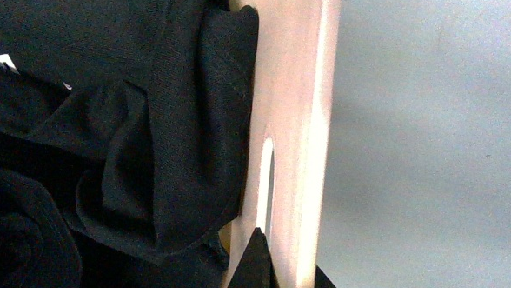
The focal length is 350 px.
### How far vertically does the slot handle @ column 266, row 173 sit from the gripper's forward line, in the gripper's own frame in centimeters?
up: 1.0

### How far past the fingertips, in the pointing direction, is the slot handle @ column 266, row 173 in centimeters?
2.0

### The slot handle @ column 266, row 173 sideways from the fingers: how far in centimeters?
right: 0.3

